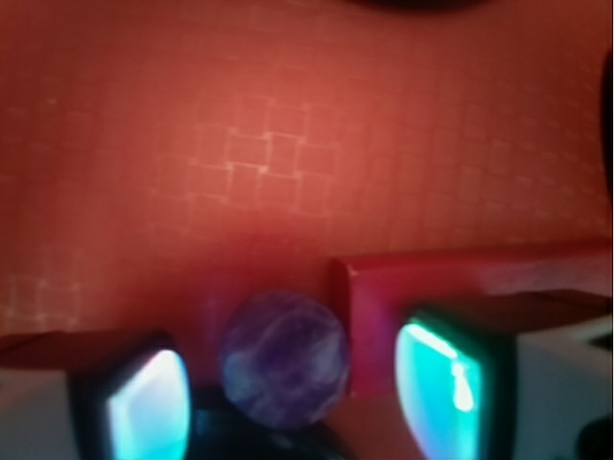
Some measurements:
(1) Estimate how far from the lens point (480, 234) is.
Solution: 82 mm
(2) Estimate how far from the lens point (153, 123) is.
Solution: 73 mm
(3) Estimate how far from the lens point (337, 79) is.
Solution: 77 mm
